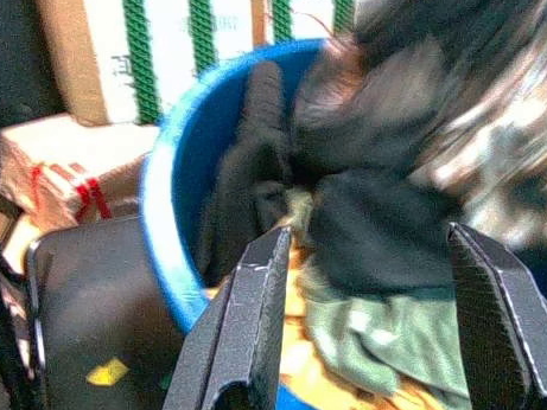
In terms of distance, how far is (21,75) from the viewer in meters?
0.36

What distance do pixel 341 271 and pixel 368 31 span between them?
14.0cm

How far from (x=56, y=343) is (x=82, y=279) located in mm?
76

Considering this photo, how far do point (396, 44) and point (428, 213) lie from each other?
9.9cm

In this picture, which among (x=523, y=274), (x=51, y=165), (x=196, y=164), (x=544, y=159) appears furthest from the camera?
(x=51, y=165)

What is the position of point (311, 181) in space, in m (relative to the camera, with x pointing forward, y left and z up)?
(0.298, -0.024, 0.015)

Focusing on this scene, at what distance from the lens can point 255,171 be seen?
0.990 ft

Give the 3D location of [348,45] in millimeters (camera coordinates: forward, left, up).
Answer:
(293, -46, 99)

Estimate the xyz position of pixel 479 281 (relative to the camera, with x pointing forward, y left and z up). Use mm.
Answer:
(88, -38, -14)

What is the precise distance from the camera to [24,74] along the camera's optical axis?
1.199 feet

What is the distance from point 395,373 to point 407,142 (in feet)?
0.42

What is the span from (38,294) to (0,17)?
11.59 inches

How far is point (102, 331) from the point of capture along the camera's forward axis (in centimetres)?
50.6

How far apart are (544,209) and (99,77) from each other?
27.6 cm

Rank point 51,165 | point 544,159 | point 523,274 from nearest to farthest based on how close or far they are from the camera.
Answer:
point 523,274
point 544,159
point 51,165

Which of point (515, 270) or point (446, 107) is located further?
point (446, 107)

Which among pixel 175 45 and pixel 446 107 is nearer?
pixel 446 107

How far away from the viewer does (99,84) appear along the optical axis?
1.032 ft

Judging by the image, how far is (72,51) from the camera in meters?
0.30

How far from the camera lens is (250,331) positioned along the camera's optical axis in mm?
77

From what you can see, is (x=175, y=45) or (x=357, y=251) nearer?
(x=357, y=251)

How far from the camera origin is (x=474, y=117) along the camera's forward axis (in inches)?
9.68

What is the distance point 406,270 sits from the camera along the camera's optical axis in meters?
0.26
